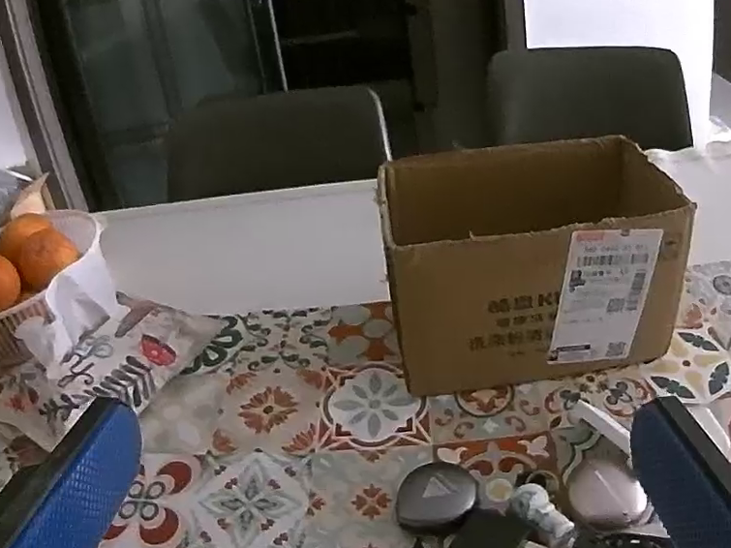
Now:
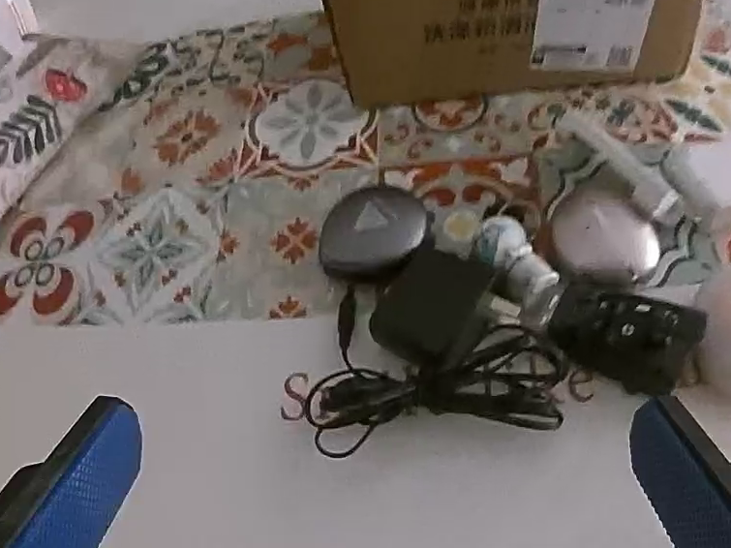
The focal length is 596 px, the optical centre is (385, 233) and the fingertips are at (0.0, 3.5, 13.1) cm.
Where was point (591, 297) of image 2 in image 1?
[598, 538]
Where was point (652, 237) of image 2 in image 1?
[640, 490]
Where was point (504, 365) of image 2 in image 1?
out of view
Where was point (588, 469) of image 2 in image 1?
out of view
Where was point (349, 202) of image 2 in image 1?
[415, 476]
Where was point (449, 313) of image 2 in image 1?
out of view
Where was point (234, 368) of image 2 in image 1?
out of view
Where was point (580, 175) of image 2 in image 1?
[586, 446]
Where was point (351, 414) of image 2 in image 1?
out of view
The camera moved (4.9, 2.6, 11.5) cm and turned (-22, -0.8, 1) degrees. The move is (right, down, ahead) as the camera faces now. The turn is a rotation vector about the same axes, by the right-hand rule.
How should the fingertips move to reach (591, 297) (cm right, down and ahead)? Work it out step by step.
Match in image 1: (598, 538)
Lens distortion: too large to triangulate
Estimated depth ≈ 26.0 cm
Right of the camera ≈ 9.4 cm
Down from the camera ≈ 2.9 cm
From the fingertips = (right, down, depth) - fingertips = (9.4, 2.9, 26.0) - (0.0, 3.5, 13.1) = (9.4, -0.6, 12.9) cm
If I closed now, would that point be between the fingertips? no
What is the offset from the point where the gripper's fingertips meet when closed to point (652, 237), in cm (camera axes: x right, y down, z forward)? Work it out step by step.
Match in image 1: (640, 490)
Lens distortion: too large to triangulate
Estimated depth ≈ 27.3 cm
Right of the camera ≈ 13.1 cm
Down from the camera ≈ 0.2 cm
From the fingertips = (right, down, depth) - fingertips = (13.1, 0.2, 27.3) - (0.0, 3.5, 13.1) = (13.1, -3.3, 14.2) cm
If I closed now, would that point be between the fingertips? no
